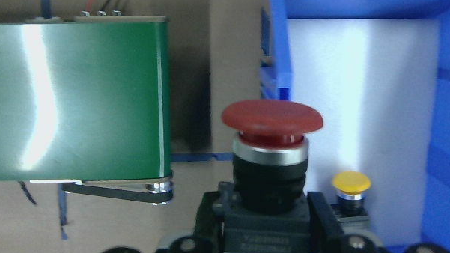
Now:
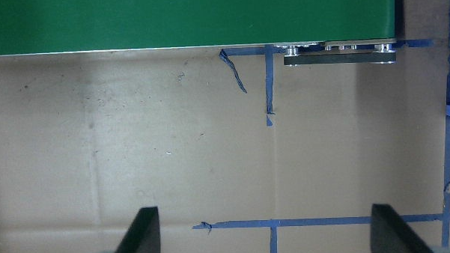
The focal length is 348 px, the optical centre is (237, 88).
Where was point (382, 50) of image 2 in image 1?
[156, 190]
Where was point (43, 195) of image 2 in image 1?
out of view
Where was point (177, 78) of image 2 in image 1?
out of view
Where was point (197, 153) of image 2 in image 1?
out of view
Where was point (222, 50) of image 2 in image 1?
hidden
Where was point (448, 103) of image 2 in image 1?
hidden
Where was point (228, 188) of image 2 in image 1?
out of view
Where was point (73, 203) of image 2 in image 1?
out of view
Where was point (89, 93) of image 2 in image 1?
out of view
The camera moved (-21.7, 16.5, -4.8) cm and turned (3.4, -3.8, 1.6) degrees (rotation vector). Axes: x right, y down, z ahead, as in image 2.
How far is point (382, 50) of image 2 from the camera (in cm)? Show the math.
In image 1: (156, 190)
Lens distortion: small
Corrected for the turn = (156, 190) rotated by (-3.4, 3.8, -1.6) degrees = (182, 213)
Parallax in x = 182 - 382 = -200 px
Pixels from centre = 182 - 237 = -55 px
Depth = (focal length * move right - pixels from centre * move ahead) / parallax = (348 * (-21.7) - (-55) * (-4.8)) / (-200) = (-7551.6 - 264) / (-200) = -7815.6 / (-200) = 39.1 cm
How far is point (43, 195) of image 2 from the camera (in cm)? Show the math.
In image 1: out of view, so can't triangulate
Depth by eye ≈ 48.7 cm
